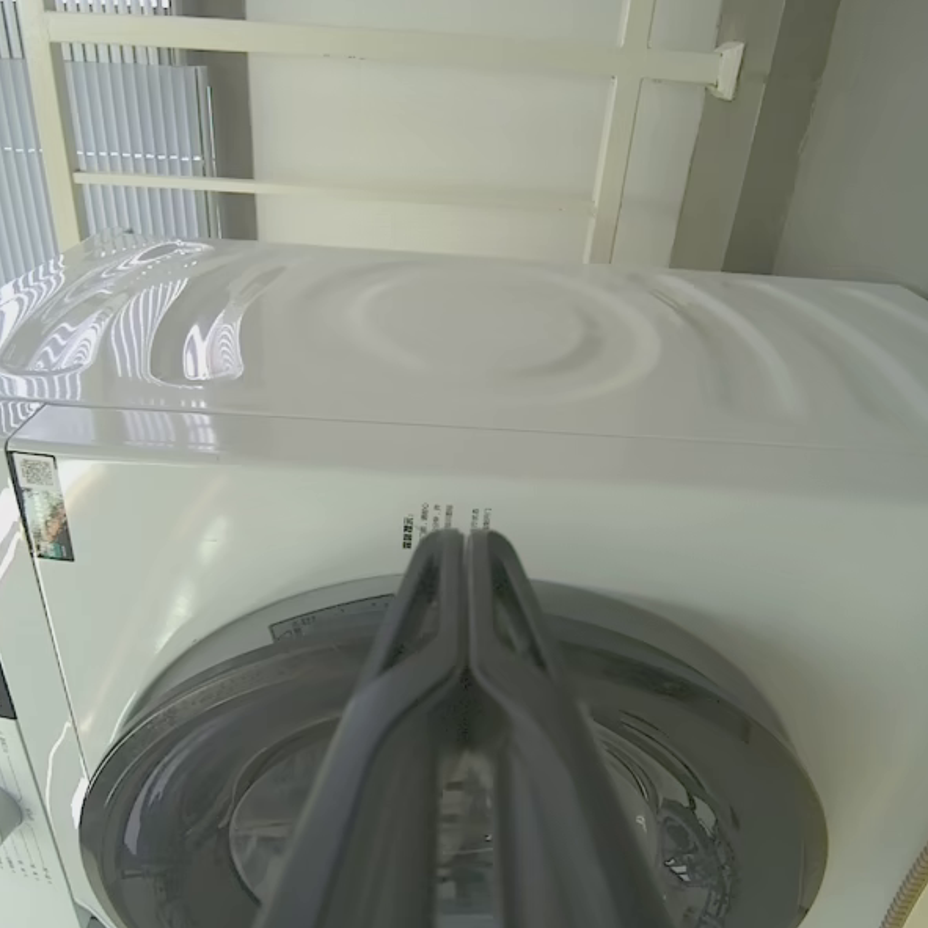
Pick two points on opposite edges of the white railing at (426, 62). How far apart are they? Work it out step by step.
Physical size ≈ 88.8 cm
Edges: (25, 62), (740, 62)
Size in the image = 740 − 25 = 715 px
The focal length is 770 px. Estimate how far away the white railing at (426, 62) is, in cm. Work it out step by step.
Distance = focal length × physical size ÷ size in the image = 770 × 88.8 ÷ 715 = 95.6 cm
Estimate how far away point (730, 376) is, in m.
0.48
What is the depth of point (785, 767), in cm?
39.0
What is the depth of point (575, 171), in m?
1.07
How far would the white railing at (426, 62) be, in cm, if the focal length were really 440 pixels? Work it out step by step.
Distance = focal length × physical size ÷ size in the image = 440 × 88.8 ÷ 715 = 54.6 cm
